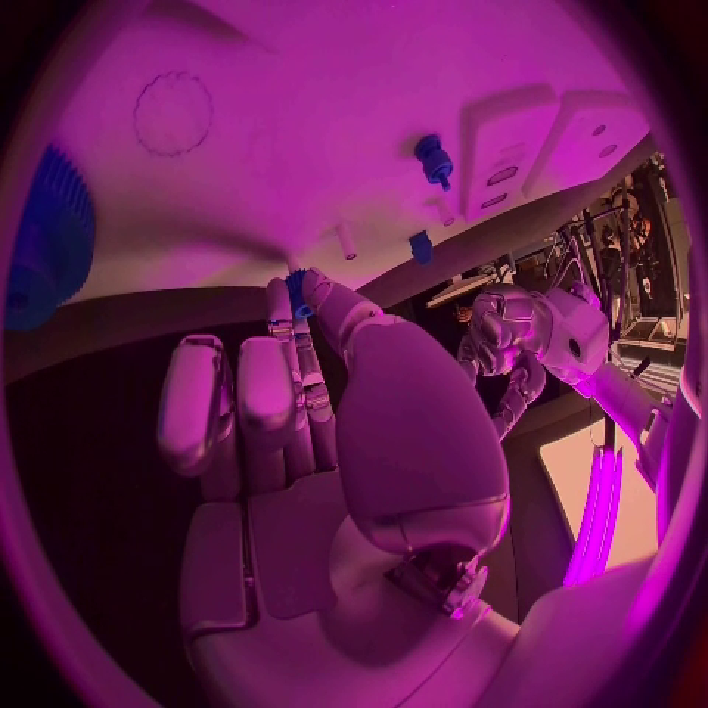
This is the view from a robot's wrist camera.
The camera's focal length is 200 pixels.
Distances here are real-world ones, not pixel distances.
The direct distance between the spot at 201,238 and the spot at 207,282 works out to 0.041 m.
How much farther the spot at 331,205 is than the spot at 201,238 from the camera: 0.024 m.
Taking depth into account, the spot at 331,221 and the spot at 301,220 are 0.021 m apart.
